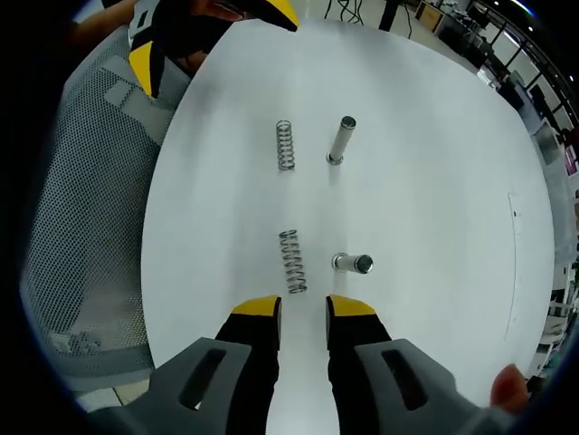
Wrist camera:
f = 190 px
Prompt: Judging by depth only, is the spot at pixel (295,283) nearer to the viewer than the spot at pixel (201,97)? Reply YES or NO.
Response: YES

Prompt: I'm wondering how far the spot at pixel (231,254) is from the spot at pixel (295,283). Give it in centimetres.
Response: Somewhere around 6.0 centimeters.

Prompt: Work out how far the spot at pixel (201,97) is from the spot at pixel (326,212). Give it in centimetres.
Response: Around 22.4 centimeters.

